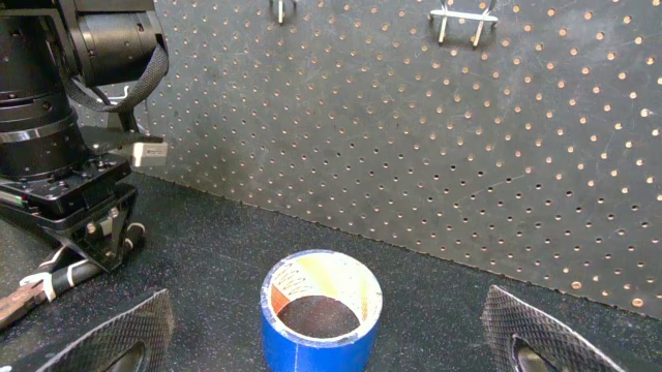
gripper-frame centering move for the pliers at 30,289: Left 24.1 cm, down 12.4 cm
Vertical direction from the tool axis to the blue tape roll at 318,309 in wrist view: Down
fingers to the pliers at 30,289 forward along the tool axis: 12.1 cm
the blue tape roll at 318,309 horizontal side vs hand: Left
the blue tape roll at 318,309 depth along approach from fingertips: 13.7 cm
